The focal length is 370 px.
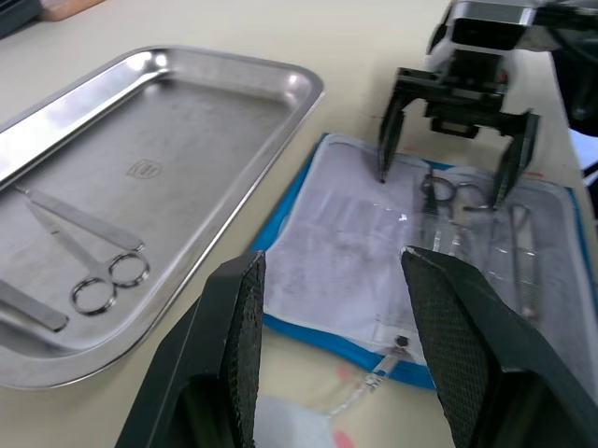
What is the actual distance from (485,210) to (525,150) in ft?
0.164

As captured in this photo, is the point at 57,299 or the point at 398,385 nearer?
the point at 398,385

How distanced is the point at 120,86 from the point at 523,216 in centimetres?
35.0

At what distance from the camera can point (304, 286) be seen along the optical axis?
193 millimetres

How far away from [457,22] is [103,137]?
28.0 centimetres

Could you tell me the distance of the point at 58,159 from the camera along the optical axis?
0.289 metres

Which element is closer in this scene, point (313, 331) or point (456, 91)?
point (313, 331)

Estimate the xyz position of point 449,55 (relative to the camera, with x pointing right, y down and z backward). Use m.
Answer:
(0.106, -0.118, -0.260)

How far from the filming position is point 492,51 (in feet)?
0.768

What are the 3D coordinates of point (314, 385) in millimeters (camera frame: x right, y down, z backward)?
(6, 73, -163)

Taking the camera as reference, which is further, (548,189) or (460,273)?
(548,189)

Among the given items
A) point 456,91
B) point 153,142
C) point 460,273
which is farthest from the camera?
point 153,142

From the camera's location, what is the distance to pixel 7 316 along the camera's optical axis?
7.46 inches

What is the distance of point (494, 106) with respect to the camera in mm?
256

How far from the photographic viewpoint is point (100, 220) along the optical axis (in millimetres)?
243

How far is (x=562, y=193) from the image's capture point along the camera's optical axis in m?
0.240

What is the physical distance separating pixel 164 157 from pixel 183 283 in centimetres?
13.6

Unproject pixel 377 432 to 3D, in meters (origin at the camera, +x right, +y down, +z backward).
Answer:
(0.032, 0.087, -0.151)

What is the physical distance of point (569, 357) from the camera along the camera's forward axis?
0.168 m

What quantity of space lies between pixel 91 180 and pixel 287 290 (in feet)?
0.599

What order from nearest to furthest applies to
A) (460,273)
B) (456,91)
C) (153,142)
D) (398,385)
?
(460,273), (398,385), (456,91), (153,142)

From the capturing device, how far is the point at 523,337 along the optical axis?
6.0 cm

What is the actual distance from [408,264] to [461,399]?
39mm
